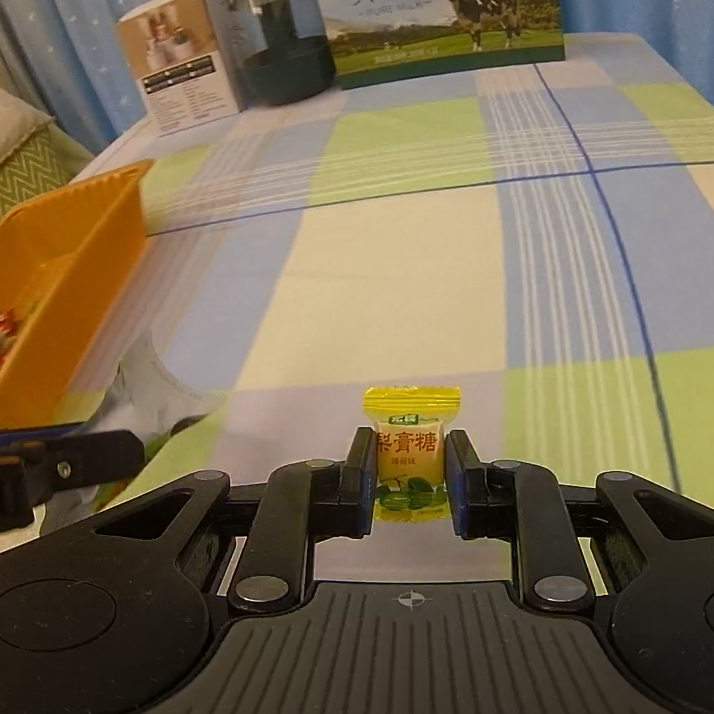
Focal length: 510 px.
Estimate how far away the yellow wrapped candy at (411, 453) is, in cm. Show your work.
Physical span ≈ 4.0 cm
Edge pixels: (411, 386), (411, 522)
Apparent span = 522 − 386 = 136 px
Depth = focal length × physical span / apparent span = 510 × 4.0 / 136 = 15.0 cm
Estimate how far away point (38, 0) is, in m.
0.905
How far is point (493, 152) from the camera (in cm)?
38.6
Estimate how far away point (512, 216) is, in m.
0.329
